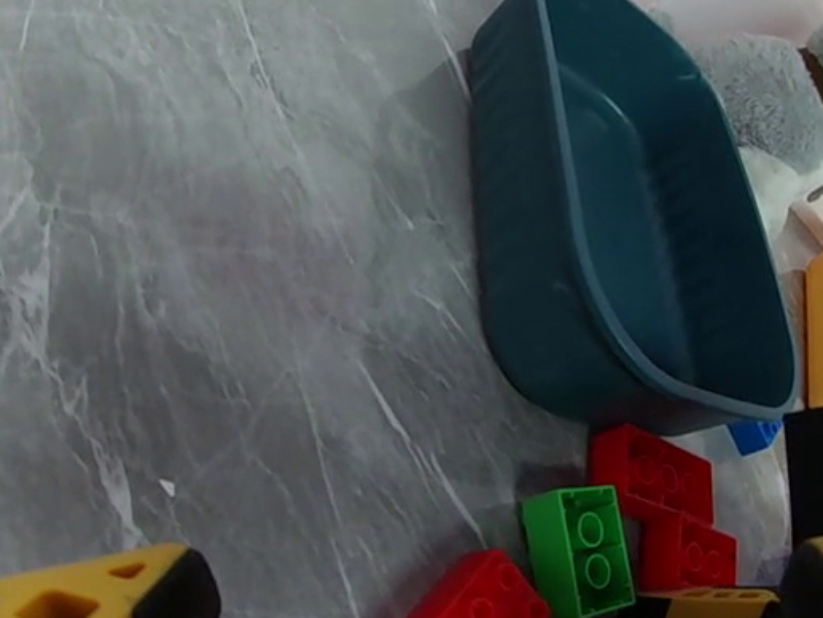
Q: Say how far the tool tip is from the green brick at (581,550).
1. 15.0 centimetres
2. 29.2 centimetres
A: 1
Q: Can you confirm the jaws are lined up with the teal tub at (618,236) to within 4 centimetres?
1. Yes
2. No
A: 2
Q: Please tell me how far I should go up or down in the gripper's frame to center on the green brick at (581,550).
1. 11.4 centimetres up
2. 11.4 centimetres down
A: 2
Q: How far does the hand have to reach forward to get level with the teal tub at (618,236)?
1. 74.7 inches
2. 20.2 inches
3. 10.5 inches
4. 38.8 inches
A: 3
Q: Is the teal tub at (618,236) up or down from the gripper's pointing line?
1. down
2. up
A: 1
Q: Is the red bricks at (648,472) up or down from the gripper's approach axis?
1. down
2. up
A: 1
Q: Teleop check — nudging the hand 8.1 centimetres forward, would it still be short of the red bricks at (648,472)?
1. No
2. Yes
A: 2
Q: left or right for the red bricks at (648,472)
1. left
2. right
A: 2
